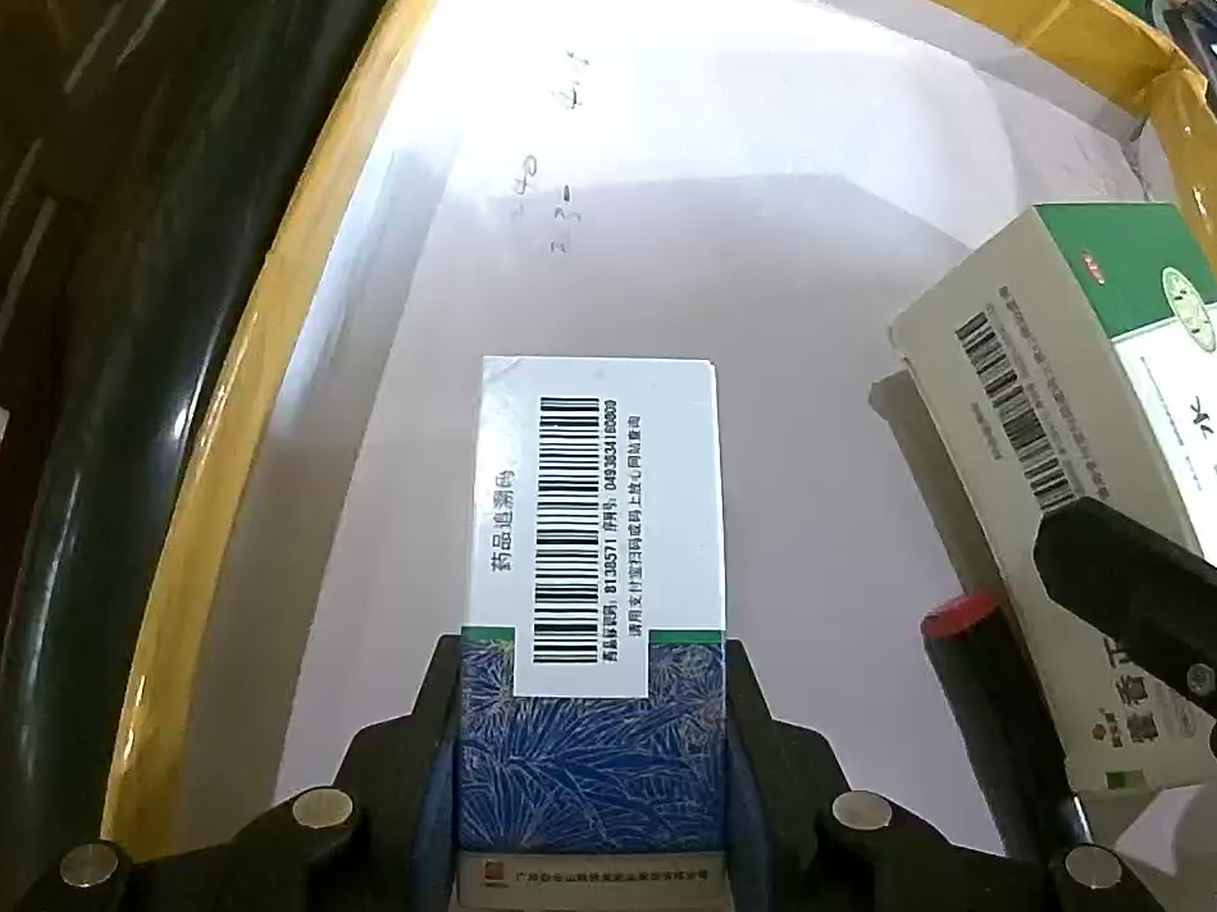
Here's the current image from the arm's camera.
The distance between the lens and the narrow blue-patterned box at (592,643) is 100mm.
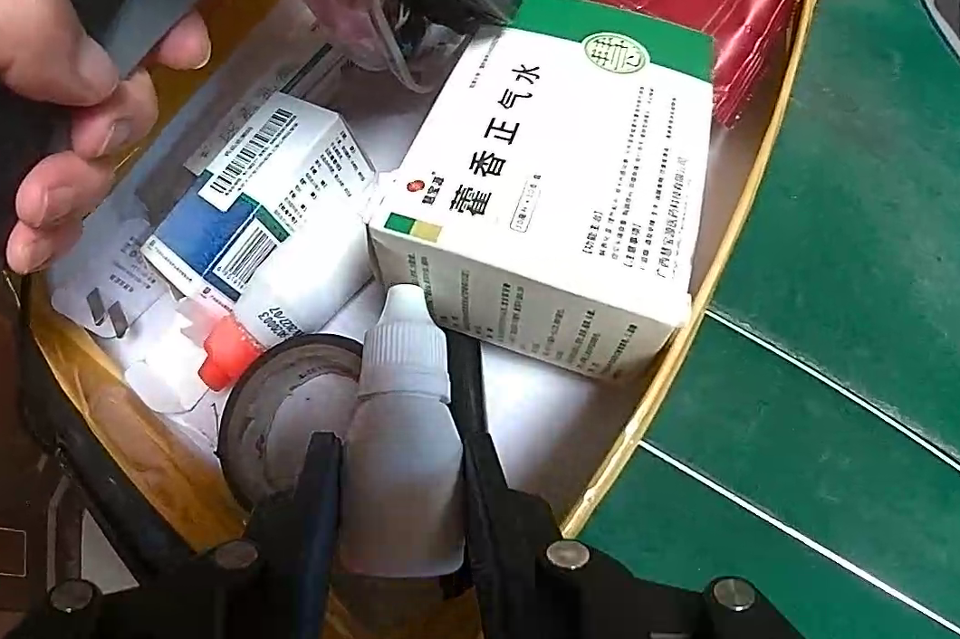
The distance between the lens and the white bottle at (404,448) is 110mm.
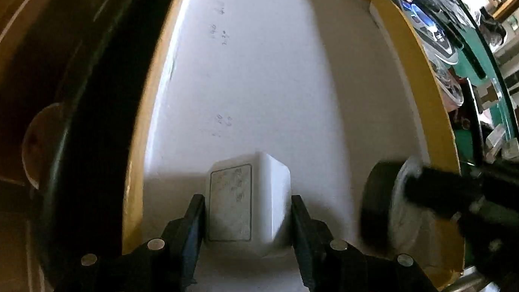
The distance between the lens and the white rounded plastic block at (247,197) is 95mm.
